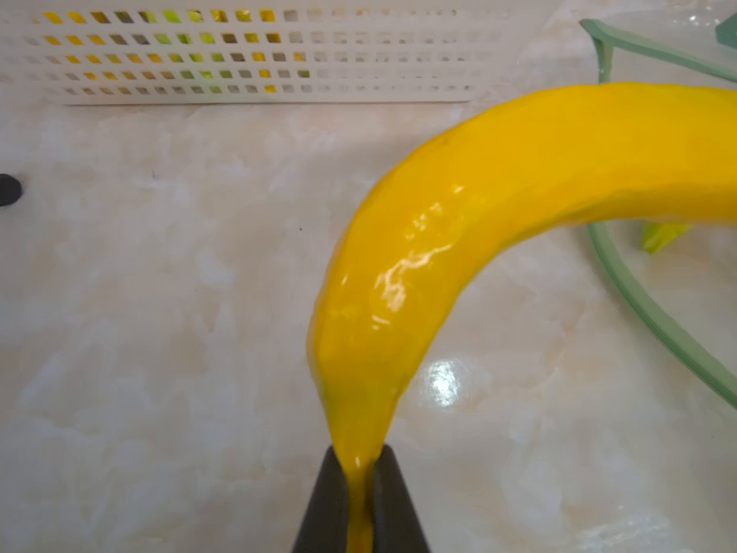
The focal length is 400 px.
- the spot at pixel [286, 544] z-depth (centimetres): 17
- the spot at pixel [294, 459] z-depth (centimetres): 18
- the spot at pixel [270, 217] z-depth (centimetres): 22
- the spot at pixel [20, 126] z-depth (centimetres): 23
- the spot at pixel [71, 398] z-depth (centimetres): 18
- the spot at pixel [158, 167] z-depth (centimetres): 23
